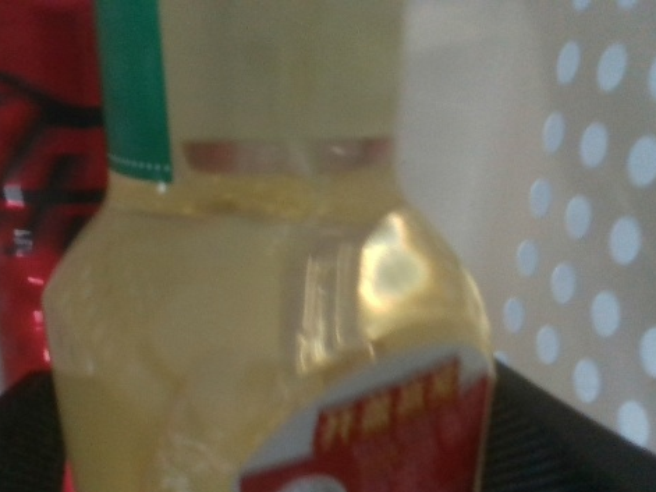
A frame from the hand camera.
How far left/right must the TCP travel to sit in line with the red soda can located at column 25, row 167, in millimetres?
Left 70 millimetres.
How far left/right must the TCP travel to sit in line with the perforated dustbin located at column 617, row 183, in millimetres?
Right 108 millimetres.
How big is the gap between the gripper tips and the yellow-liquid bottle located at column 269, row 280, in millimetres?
44 millimetres.
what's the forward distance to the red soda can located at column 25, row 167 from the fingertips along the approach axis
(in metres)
0.091 metres.
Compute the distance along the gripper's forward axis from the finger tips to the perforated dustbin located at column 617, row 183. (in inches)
3.2 inches.
